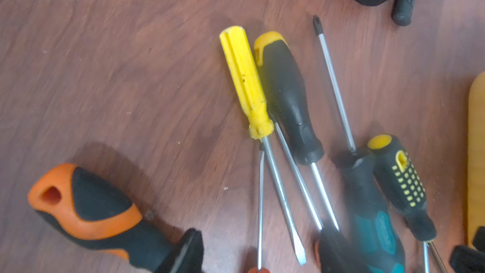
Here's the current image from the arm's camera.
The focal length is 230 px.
Would pushing the orange-and-black rubber-handled screwdriver at 88,210 to the right, as seen from the camera, move it toward the slim yellow-handled screwdriver at 233,38?
[A] no
[B] yes
[B]
Of left or right, which half of the picture lacks the orange-and-black rubber-handled screwdriver at 88,210?
[A] right
[B] left
[A]
To crop the orange-and-black rubber-handled screwdriver at 88,210 out of the photo while keeping the slim yellow-handled screwdriver at 233,38, which edge should you trim from: bottom or top?
[A] bottom
[B] top
[A]
